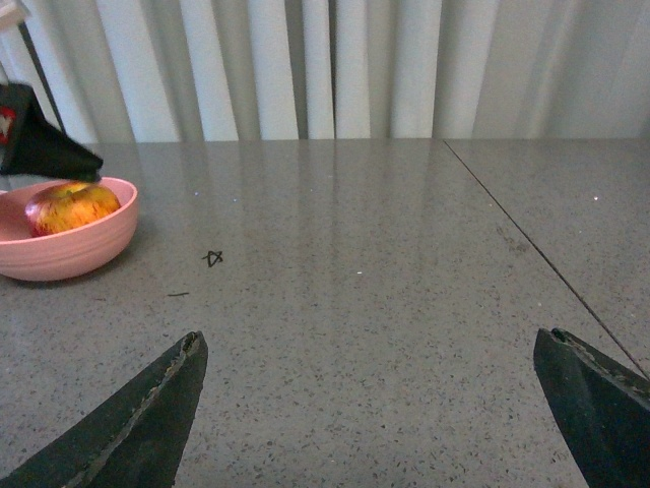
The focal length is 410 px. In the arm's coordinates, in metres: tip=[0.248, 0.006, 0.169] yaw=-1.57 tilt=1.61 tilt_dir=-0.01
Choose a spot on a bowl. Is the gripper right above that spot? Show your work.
Bowl: at (62, 244)
Where the gripper would land: below the picture
Error right in the picture ≈ -0.206 m
Error up in the picture ≈ 0.187 m
Picture right, in the arm's axes = (cos(yaw), sin(yaw)) = (cos(-1.57), sin(-1.57)) = (0.001, -1.000)
Picture up, in the arm's axes = (-sin(yaw), cos(yaw)) = (1.000, 0.001)
Move = error right * picture right + error up * picture up = -0.206 * (0.001, -1.000) + 0.187 * (1.000, 0.001) = (0.187, 0.206) m
Target = tip + move = (0.248, 0.006) + (0.187, 0.206) = (0.435, 0.212) m
Distance to move = sqrt(0.187^2 + 0.206^2) = 0.278 m
Lined up (within 0.02 m)? 0.278 >= 0.02, so no
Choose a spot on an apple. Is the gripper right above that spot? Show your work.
Apple: at (70, 205)
Where the gripper would land: below the picture
Error right in the picture ≈ -0.220 m
Error up in the picture ≈ 0.231 m
Picture right, in the arm's axes = (cos(yaw), sin(yaw)) = (cos(-1.57), sin(-1.57)) = (0.001, -1.000)
Picture up, in the arm's axes = (-sin(yaw), cos(yaw)) = (1.000, 0.001)
Move = error right * picture right + error up * picture up = -0.220 * (0.001, -1.000) + 0.231 * (1.000, 0.001) = (0.231, 0.220) m
Target = tip + move = (0.248, 0.006) + (0.231, 0.220) = (0.479, 0.226) m
Distance to move = sqrt(0.231^2 + 0.220^2) = 0.319 m
Lined up (within 0.02 m)? 0.319 >= 0.02, so no
